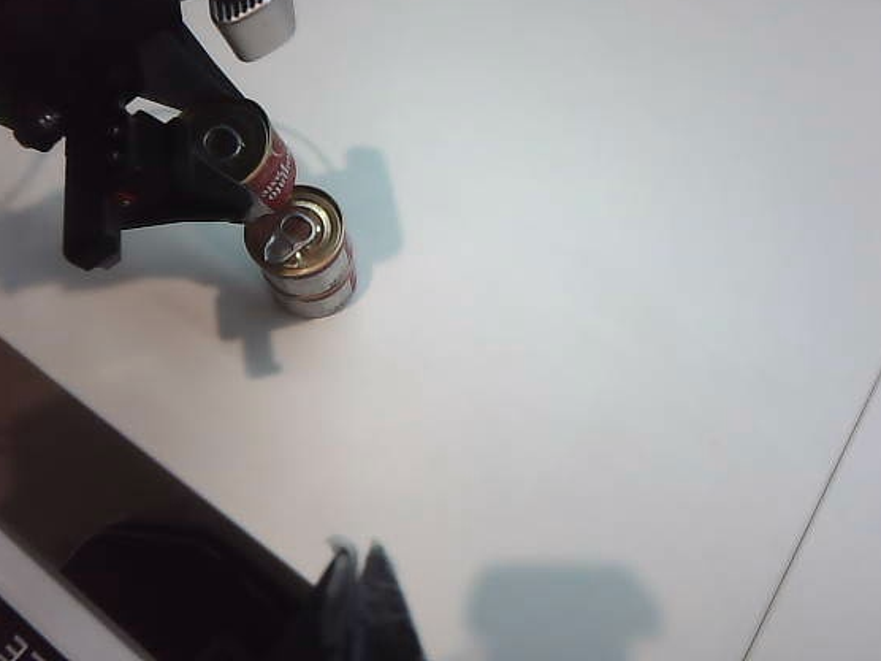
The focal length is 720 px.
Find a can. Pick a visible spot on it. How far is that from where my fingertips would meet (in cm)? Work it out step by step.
Where the fingertips would meet: pixel (364, 559), depth ≈ 9.6 cm
Can: pixel (301, 248), depth ≈ 38.3 cm
Ahead = object depth - fingertip depth = 38.3 - 9.6 = 28.7 cm
Right of the fingertips ≈ -6.0 cm
Down from the fingertips ≈ -5.3 cm
Distance = sqrt(ahead^2 + right^2 + down^2) = sqrt(28.7^2 + (-6.0)^2 + (-5.3)^2) = 29.8 cm
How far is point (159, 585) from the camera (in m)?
0.39
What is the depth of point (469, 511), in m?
0.40
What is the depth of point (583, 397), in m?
0.43
